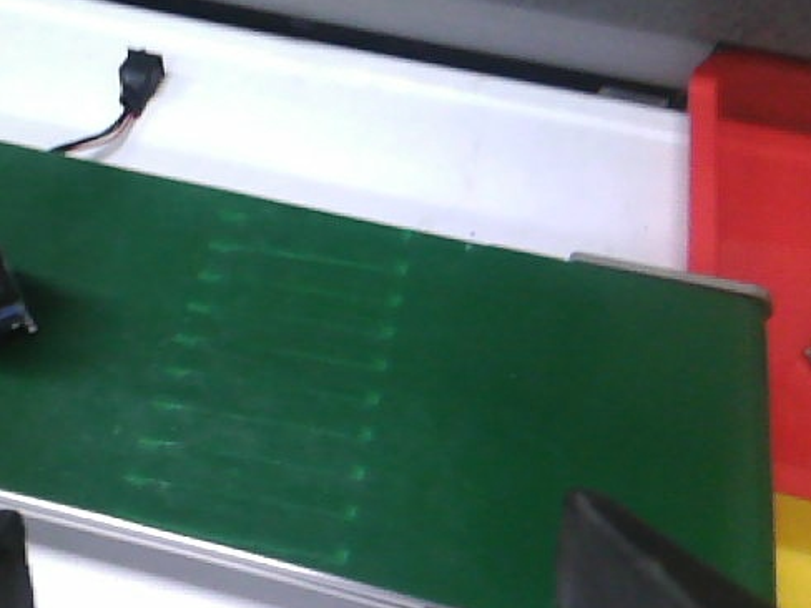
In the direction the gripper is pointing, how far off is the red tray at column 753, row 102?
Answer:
36 centimetres.
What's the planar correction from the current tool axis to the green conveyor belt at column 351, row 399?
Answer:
2 centimetres right, 5 centimetres down.
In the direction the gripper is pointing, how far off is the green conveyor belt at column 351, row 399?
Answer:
17 centimetres.
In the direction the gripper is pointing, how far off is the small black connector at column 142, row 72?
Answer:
38 centimetres.
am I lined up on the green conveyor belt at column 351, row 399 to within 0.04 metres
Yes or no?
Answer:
No.
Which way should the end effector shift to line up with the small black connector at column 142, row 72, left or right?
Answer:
Left.
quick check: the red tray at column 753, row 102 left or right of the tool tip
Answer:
Right.
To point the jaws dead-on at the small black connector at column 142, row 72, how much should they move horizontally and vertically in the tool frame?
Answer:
9 centimetres left, 5 centimetres up.
